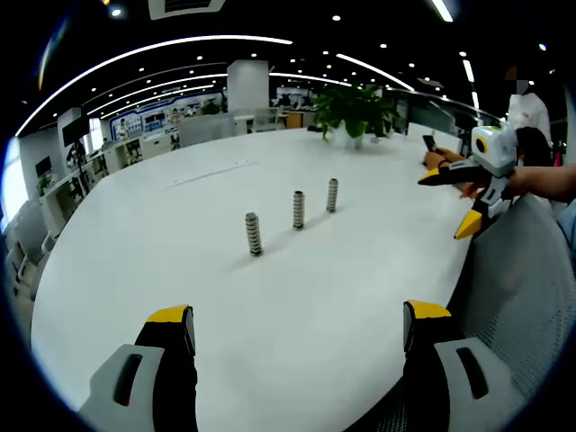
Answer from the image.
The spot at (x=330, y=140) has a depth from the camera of 32.6 inches.
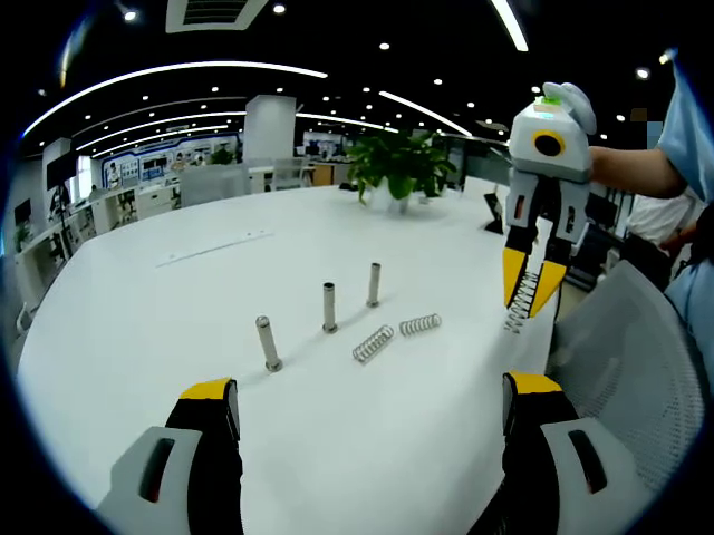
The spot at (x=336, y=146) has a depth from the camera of 234.2 inches.
